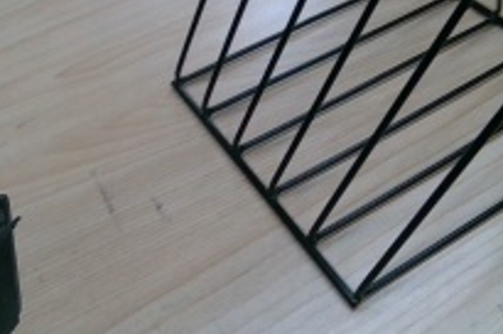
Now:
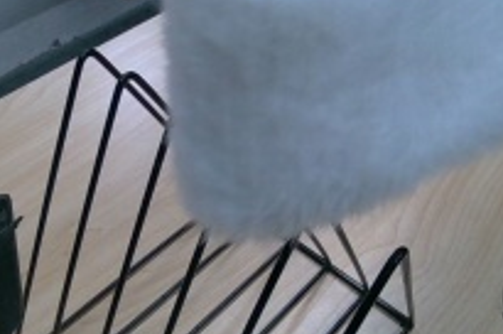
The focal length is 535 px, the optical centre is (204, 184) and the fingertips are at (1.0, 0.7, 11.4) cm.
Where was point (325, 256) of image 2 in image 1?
out of view
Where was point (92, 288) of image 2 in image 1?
[257, 34]
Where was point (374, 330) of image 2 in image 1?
out of view
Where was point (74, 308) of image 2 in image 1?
[239, 46]
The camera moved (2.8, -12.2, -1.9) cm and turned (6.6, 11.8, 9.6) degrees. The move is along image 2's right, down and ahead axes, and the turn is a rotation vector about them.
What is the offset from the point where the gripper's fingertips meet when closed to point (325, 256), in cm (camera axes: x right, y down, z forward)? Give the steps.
Same point in image 1: out of view, so can't triangulate
Estimated depth ≈ 36.3 cm
Right of the camera = (x - centre x) × depth / focal length = (325 - 204) × 36.3 / 535 = 8.2 cm
Down from the camera = (y - centre y) × depth / focal length = (256 - 184) × 36.3 / 535 = 4.9 cm
From the fingertips = (right, down, depth) - fingertips = (8.2, 4.9, 36.3) - (1.0, 0.7, 11.4) = (7.2, 4.2, 24.9) cm
Between the fingers? no
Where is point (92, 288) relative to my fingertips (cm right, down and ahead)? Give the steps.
Same point in image 1: (257, 34)
Lens distortion: small
Corrected for the turn = (257, 34) rotated by (-6.6, -11.8, -9.6) degrees = (127, 101)
Disparity in y = 101 - 288 = -187 px
Pixels from centre = 101 - 184 = -83 px
Depth = (focal length × move down - pixels from centre × move ahead) / disparity = (535 × (-12.2) - (-83) × (-1.9)) / (-187) = (-6527 - 157.7) / (-187) = -6684.7 / (-187) = 35.7 cm
Right of the camera = (x - centre x) × depth / focal length = (92 - 204) × 35.7 / 535 = -7.5 cm
Down from the camera = (y - centre y) × depth / focal length = (288 - 184) × 35.7 / 535 = 6.9 cm
From the fingertips = (right, down, depth) - fingertips = (-7.5, 6.9, 35.7) - (1.0, 0.7, 11.4) = (-8.5, 6.2, 24.3) cm
Between the fingers? no
